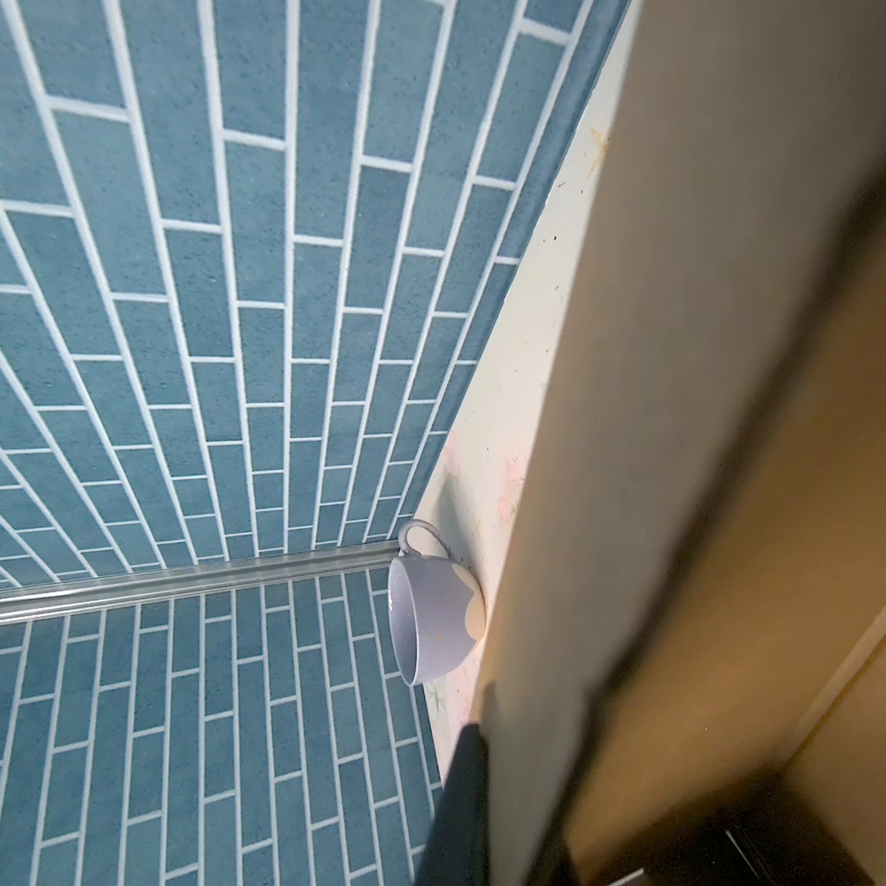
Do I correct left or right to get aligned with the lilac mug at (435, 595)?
Left
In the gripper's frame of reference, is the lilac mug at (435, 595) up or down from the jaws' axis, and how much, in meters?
0.228 meters down
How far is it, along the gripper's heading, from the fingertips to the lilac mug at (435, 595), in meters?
0.301 meters
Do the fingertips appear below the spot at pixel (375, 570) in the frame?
Yes
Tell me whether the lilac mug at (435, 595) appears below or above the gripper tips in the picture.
Above
